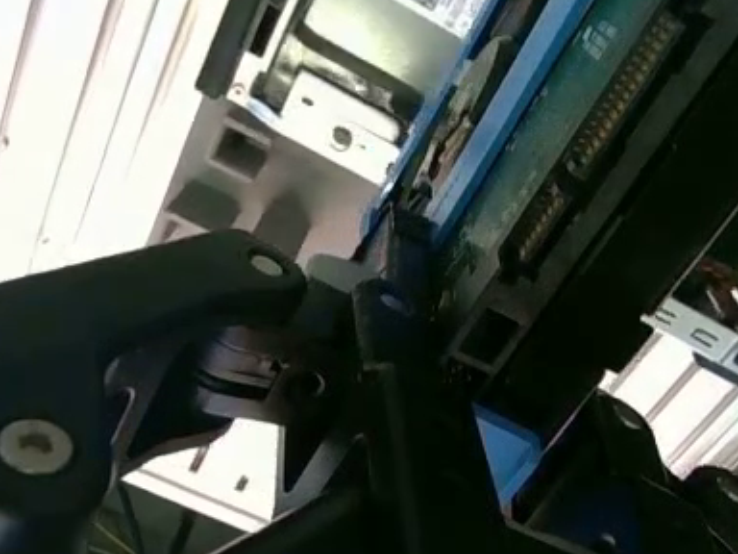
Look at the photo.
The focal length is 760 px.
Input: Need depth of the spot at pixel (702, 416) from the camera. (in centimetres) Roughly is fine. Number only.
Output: 54
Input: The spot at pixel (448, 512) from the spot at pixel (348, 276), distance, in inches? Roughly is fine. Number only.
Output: 2
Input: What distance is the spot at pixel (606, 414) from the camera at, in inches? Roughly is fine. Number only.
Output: 5
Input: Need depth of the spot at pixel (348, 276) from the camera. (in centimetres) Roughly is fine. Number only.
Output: 13
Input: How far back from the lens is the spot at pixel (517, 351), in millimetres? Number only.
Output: 118
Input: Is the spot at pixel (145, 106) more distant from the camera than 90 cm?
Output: No
